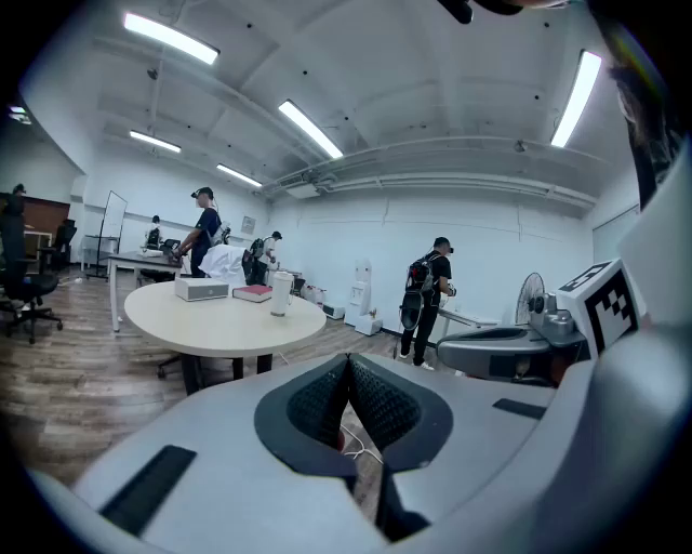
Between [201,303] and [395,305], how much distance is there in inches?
115.85

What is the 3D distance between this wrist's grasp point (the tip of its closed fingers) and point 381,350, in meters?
2.448

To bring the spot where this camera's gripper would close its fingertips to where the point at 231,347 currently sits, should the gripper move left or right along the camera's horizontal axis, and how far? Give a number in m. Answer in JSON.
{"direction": "left", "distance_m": 0.318}

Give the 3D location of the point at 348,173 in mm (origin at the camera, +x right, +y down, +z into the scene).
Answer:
(76, -2469, 3546)

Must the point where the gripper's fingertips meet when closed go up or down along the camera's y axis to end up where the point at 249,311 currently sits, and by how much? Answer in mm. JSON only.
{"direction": "down", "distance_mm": 107}

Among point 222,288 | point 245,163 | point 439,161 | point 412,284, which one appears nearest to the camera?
point 222,288

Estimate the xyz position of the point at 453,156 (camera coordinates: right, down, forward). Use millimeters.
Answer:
(2069, -2305, 2375)

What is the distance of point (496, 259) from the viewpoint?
2.175 meters

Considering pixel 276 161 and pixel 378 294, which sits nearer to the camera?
pixel 378 294

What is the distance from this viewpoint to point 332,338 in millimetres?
2398

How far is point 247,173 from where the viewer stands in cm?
388.3

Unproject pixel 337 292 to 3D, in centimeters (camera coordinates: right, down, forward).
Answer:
(-17.5, 37.2, 371.4)

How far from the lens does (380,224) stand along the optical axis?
336.1 cm

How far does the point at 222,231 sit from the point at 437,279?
280.7cm

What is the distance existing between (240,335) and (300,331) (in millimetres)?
218

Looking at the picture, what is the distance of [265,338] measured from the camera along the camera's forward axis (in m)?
0.484

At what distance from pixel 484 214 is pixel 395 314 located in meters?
2.501

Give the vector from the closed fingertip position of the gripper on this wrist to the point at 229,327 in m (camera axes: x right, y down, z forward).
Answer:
(-0.407, 0.123, 0.373)

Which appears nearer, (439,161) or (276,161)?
(439,161)

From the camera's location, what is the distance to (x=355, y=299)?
3169mm

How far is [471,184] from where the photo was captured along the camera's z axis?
2.127m

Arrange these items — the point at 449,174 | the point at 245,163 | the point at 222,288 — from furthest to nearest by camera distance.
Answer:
1. the point at 245,163
2. the point at 449,174
3. the point at 222,288

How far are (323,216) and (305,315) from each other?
3859 millimetres

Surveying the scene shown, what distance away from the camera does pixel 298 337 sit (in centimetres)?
54.9

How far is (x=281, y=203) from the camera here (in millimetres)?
5345

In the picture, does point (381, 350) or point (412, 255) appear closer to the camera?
point (381, 350)

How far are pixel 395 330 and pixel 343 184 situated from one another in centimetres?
323.6
